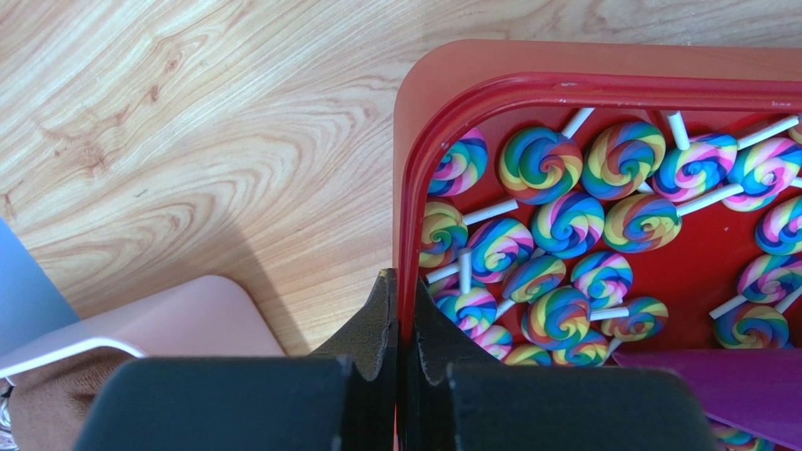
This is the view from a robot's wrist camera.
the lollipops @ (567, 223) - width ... 0.028 m
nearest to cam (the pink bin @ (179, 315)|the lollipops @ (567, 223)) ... The lollipops
